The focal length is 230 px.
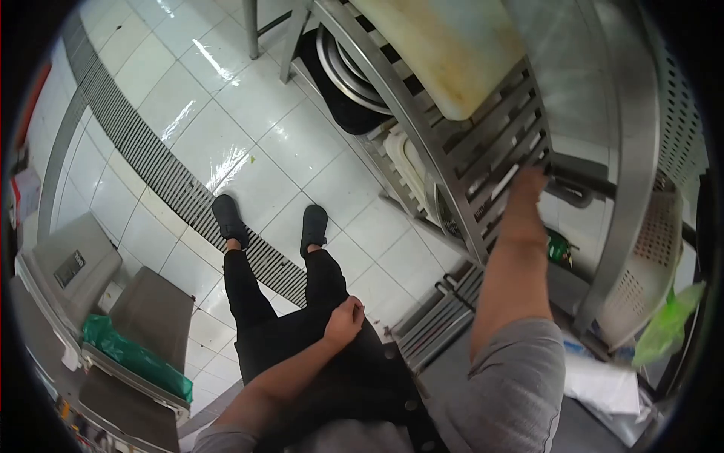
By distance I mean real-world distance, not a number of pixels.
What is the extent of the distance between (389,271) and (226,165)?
1108 mm

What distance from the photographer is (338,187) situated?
1.112 metres

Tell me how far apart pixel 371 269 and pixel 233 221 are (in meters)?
0.806

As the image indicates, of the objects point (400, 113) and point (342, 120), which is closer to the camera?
point (400, 113)

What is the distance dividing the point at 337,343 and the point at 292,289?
831 mm

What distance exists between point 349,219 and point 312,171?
0.314 m

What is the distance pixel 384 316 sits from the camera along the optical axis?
1.626 m

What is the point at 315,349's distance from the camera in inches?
18.00

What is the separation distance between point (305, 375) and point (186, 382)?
664 mm

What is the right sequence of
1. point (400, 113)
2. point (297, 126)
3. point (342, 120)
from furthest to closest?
point (297, 126)
point (342, 120)
point (400, 113)

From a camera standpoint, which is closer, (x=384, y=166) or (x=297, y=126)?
(x=384, y=166)

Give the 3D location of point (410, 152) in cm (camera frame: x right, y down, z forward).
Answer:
(12.8, -19.9, 59.2)

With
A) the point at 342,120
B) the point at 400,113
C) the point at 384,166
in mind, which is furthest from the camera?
the point at 384,166

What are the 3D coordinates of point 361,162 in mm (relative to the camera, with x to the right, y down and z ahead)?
(-4, -317, 1103)

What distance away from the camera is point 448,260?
1.661 metres

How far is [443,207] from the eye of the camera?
657 mm

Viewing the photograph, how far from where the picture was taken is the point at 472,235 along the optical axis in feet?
1.769

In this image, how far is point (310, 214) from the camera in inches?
43.08

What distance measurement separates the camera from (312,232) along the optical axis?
112.4cm

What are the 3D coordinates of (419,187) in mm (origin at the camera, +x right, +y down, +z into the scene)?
(166, -117, 660)

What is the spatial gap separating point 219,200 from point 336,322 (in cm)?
78.3

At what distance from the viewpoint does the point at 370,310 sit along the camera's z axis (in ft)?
4.991
